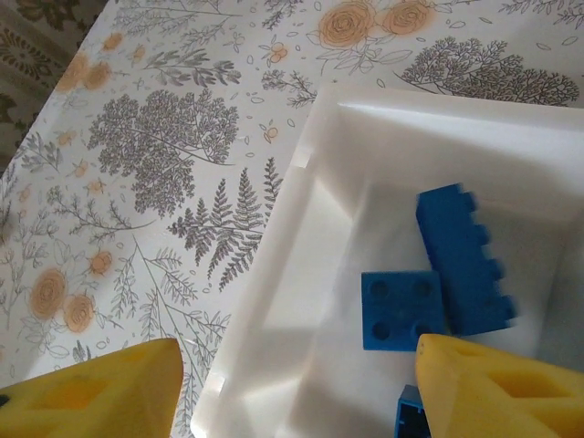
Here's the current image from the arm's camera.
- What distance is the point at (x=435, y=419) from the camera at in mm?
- 83 millimetres
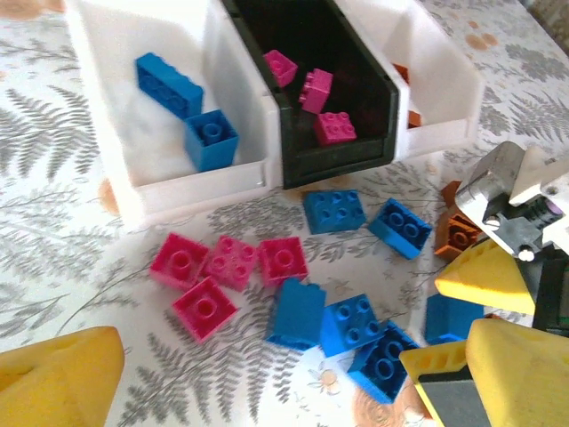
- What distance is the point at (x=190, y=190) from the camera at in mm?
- 248 millimetres
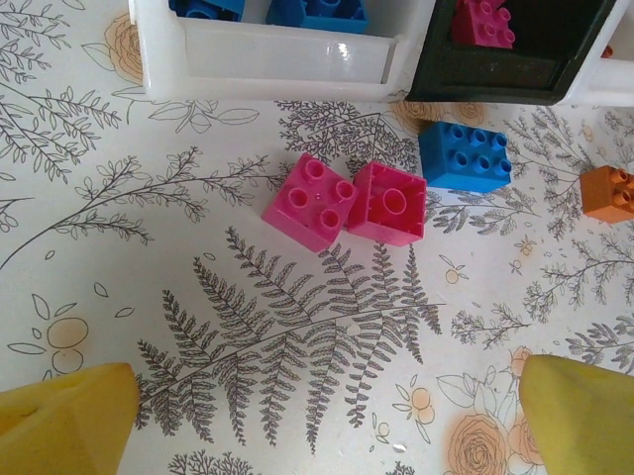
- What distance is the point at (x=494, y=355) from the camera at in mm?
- 211 millimetres
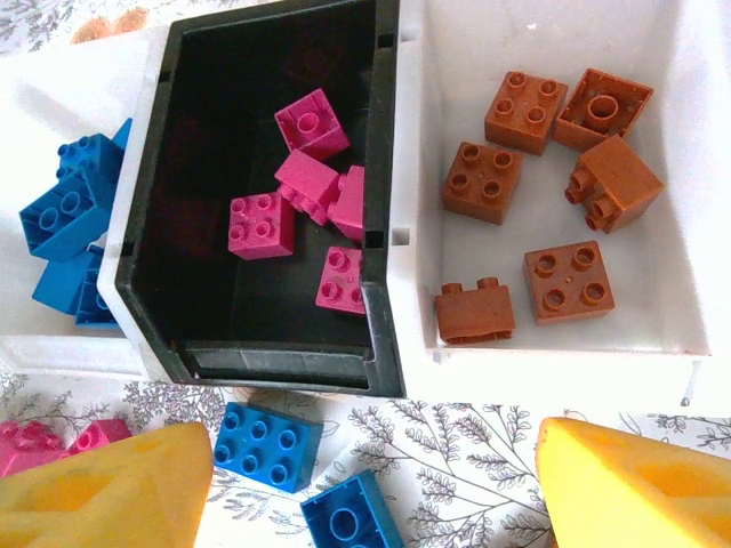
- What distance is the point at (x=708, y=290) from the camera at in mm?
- 155 millimetres
